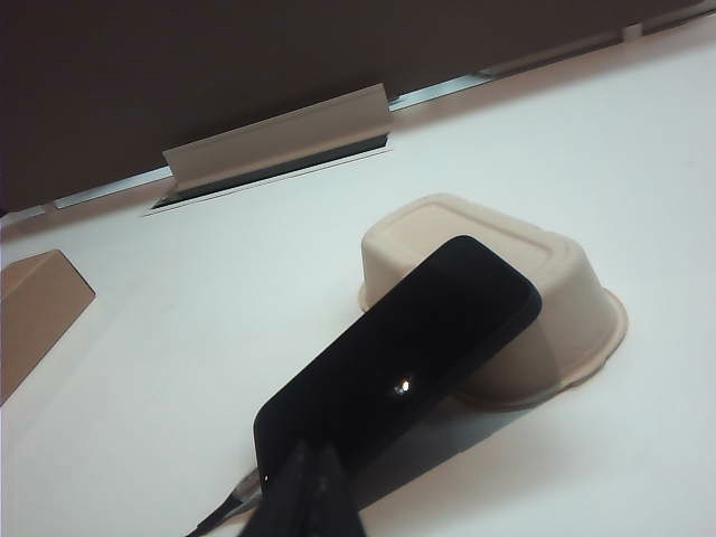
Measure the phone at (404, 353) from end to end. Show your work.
Physical span: about 16.4 cm
Edge pixels: (260, 477), (508, 265)
Span in pixels = sqrt((508 - 260)^2 + (477 - 265)^2) = 326 px
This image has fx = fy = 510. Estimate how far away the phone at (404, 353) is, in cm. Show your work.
Depth = focal length * physical span / span in pixels = 510 * 16.4 / 326 = 25.7 cm
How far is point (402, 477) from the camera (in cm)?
25.5
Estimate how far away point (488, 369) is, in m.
0.266
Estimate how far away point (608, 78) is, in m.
0.583
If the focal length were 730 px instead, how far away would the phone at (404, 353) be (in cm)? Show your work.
Depth = focal length * physical span / span in pixels = 730 * 16.4 / 326 = 36.7 cm
